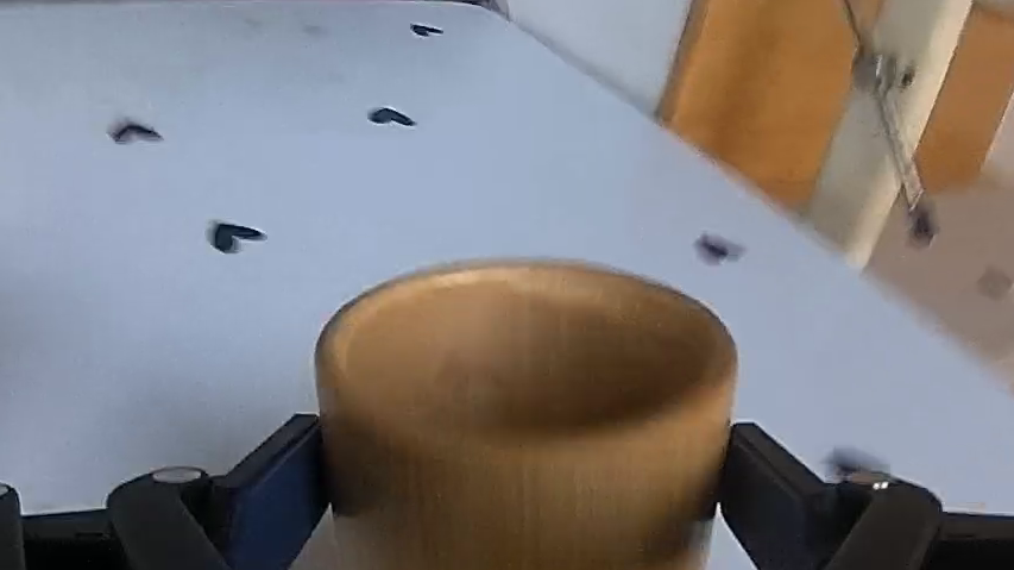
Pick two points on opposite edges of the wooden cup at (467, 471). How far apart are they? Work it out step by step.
Real span ≈ 5.8 cm
Edge pixels: (328, 471), (718, 471)
Span in the image = 718 - 328 = 390 px
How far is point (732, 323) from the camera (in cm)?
41.4
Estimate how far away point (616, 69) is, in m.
0.683
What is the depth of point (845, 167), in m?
0.552
